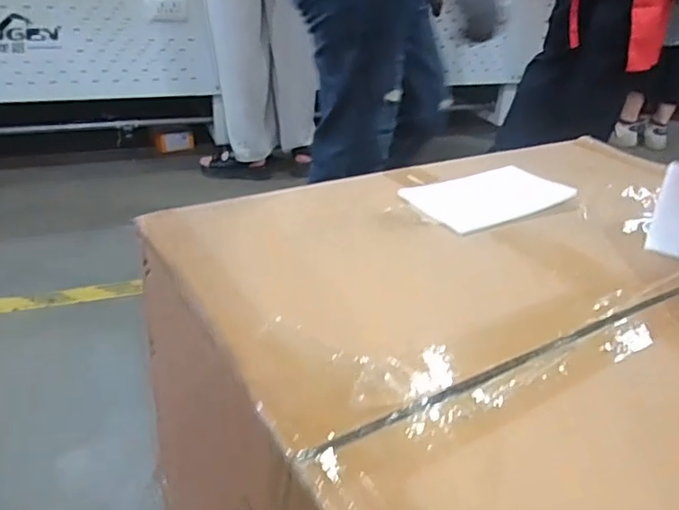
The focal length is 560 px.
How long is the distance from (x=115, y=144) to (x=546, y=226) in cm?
198.6

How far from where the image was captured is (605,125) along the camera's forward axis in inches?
75.43

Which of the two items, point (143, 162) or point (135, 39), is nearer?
point (135, 39)

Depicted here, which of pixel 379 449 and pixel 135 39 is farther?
pixel 135 39

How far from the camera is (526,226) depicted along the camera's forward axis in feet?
1.47

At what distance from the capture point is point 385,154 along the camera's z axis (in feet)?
3.64

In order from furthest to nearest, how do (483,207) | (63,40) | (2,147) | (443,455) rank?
(2,147) → (63,40) → (483,207) → (443,455)

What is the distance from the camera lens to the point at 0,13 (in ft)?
5.55

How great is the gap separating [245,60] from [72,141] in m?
0.74

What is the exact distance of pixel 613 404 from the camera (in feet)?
0.95

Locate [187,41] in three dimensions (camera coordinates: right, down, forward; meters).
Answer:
(-0.516, -0.725, 1.910)

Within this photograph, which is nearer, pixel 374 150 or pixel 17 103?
pixel 374 150

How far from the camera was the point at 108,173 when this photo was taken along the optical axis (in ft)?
7.04

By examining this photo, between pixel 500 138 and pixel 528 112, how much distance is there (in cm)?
20.9

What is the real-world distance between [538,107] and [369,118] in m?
1.33

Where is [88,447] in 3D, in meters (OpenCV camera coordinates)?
(-0.447, 0.342, 0.999)

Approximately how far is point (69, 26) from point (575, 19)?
1611 mm

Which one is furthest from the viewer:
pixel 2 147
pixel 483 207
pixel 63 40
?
pixel 2 147

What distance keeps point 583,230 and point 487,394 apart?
9.01 inches

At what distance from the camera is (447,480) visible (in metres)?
0.24

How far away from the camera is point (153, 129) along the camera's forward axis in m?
2.14

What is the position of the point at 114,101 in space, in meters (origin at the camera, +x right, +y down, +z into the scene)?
(-0.794, -0.543, 1.980)

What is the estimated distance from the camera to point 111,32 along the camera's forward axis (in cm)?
181.0
